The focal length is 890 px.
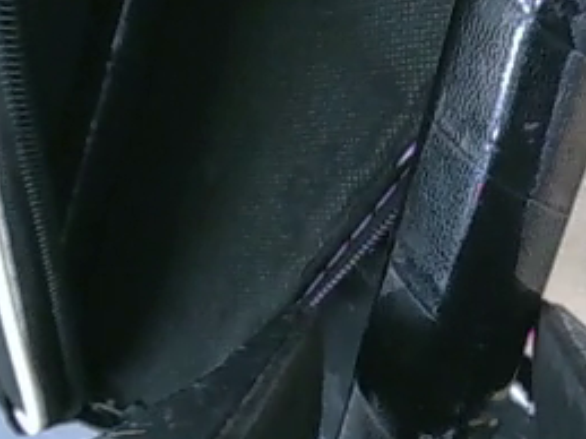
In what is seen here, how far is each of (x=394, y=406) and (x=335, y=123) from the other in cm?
6.8

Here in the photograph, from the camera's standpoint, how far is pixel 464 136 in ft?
0.404

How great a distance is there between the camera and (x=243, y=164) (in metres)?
0.196

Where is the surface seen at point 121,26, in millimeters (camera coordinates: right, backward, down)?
(-33, -183, -38)

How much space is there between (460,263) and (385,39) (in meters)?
0.066

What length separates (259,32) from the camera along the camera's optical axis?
0.623 feet

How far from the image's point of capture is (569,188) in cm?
12.5

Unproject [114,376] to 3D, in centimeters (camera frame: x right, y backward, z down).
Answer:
(-3.9, -20.8, 3.5)

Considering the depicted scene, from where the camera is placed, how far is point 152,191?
202 mm

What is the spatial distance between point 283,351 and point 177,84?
3.65 inches

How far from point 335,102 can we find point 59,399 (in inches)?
3.27

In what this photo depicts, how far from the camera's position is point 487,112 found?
120 millimetres

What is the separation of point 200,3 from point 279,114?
0.028 meters

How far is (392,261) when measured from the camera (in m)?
0.137

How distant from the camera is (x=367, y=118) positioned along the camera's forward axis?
180mm

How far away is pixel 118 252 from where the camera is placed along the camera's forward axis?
8.05 inches

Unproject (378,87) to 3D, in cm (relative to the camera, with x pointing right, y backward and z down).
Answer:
(1.7, -17.8, -2.7)

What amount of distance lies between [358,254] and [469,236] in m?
0.061
